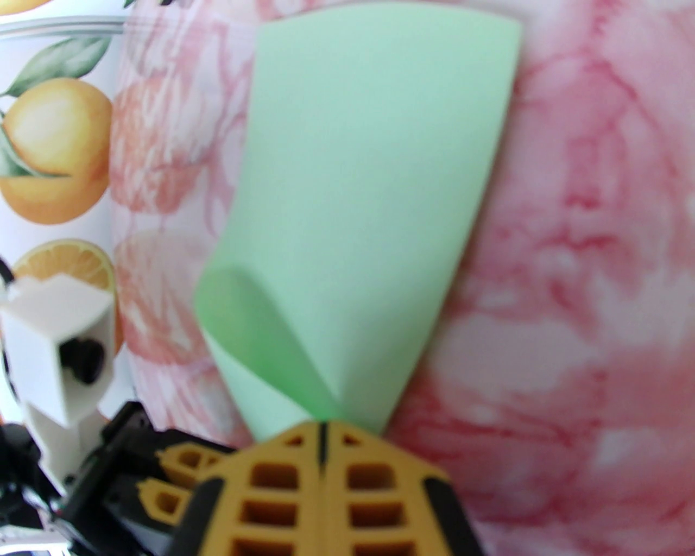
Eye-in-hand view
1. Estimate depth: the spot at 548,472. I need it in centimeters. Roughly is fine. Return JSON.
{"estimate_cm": 5}
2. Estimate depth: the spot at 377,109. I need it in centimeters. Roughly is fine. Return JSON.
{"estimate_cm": 8}
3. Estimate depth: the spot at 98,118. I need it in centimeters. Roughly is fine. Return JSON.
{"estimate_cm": 52}
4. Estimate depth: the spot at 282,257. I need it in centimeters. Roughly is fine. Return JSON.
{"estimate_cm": 11}
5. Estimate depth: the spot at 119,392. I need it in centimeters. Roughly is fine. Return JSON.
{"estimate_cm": 60}
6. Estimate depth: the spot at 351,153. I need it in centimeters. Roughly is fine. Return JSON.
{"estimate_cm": 8}
